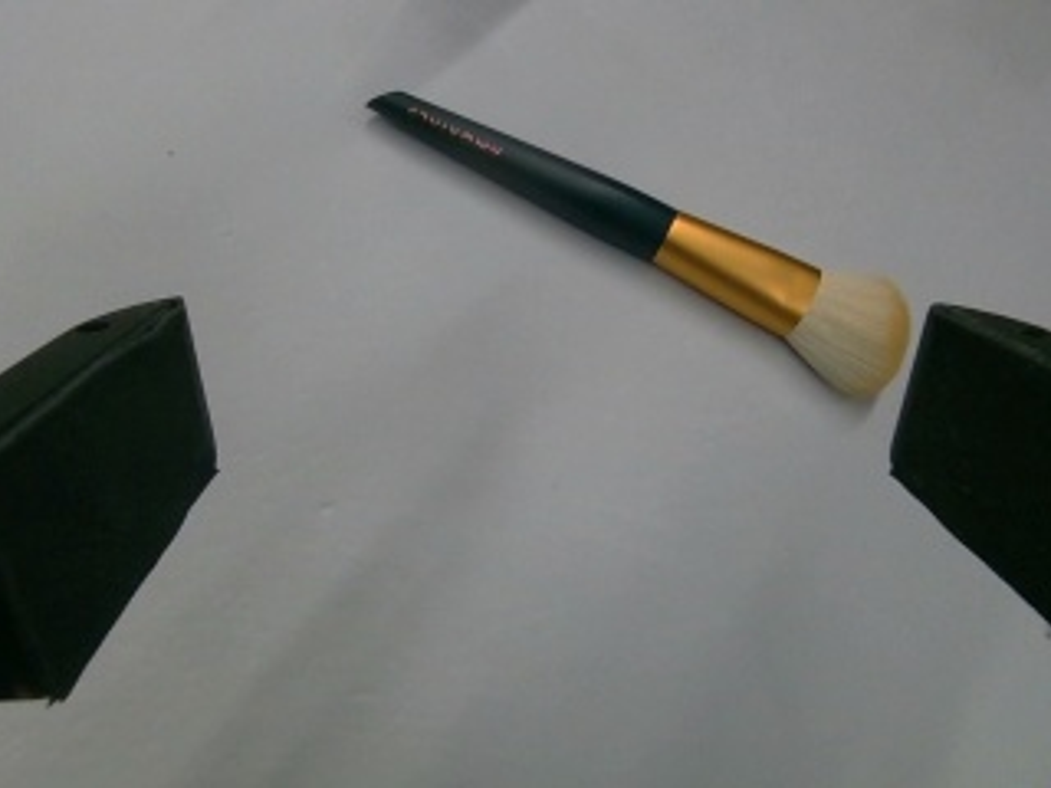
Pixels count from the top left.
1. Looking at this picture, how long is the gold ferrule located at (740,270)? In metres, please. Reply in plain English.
The maximum extent of the gold ferrule located at (740,270) is roughly 0.045 m.
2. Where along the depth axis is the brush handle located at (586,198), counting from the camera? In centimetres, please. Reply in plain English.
Looking through the camera, the brush handle located at (586,198) is about 21.1 cm away.
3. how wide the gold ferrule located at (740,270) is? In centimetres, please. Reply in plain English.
To grasp the gold ferrule located at (740,270), the gripper must open about 2.0 cm.
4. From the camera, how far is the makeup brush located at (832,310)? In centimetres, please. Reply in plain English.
From the lens, the makeup brush located at (832,310) is about 20.3 cm away.
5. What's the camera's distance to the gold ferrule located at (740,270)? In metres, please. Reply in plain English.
The range from the camera to the gold ferrule located at (740,270) is 0.208 m.
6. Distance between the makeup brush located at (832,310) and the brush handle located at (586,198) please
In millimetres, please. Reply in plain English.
The makeup brush located at (832,310) and the brush handle located at (586,198) sit about 78 mm from each other.
